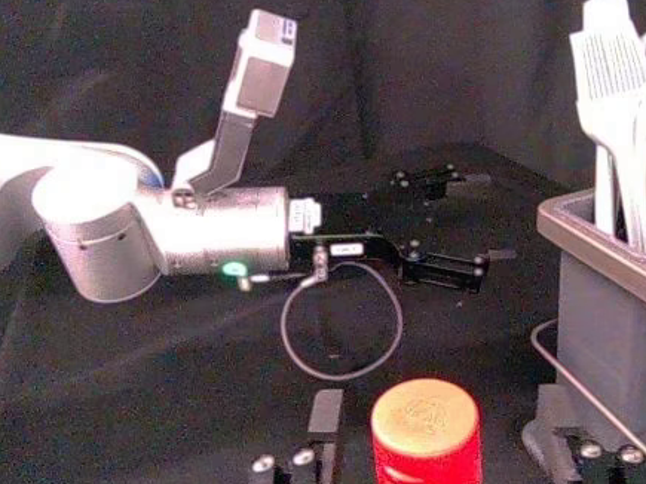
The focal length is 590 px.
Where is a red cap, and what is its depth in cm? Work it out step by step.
Position in the image: (426, 441)
Opposite edges: (374, 451), (479, 445)
Size in the image = sqrt((479 - 374)**2 + (451 - 445)**2) = 105 px
Physical size ~ 2.8 cm
Distance = focal length * physical size / size in the image = 590 * 2.8 / 105 = 15.7 cm
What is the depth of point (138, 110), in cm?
74.0
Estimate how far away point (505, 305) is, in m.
0.49
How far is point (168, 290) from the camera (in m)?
0.54
